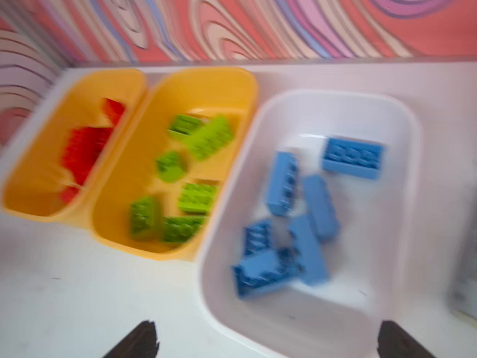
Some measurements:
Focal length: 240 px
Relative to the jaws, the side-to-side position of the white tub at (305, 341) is 1.6 inches to the right.
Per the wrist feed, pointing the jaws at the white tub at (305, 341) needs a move down.
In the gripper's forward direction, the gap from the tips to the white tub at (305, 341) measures 3.2 inches.
